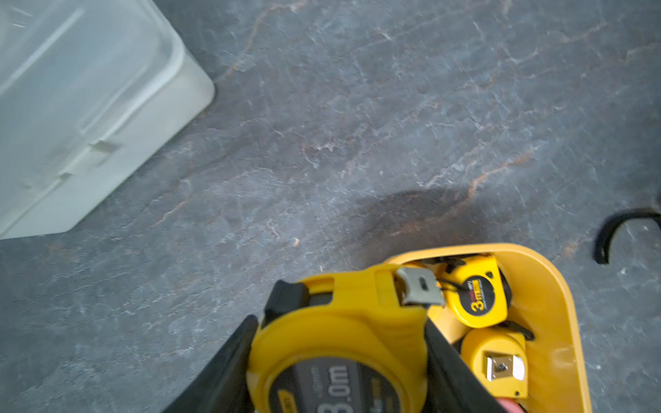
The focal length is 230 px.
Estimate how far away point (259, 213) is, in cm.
26.2
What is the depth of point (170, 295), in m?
0.263
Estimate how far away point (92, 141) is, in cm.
20.2
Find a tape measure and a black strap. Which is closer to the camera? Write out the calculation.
Tape measure: at (338, 351), depth ≈ 6.4 cm
Black strap: at (602, 248), depth ≈ 23.1 cm
Depths: 6.4 < 23.1
Closer to the camera: tape measure
